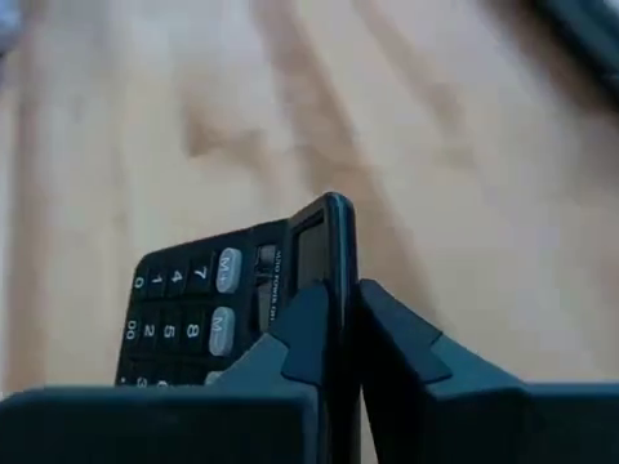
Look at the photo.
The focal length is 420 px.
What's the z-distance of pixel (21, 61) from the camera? About 344 mm.
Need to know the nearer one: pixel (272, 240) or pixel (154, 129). Pixel (272, 240).
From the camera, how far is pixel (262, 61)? About 254 mm.
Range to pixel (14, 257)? About 260 mm.
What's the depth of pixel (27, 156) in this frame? About 294 mm.
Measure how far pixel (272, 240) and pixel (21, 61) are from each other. About 342 mm.
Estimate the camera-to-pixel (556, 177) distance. About 174 mm.
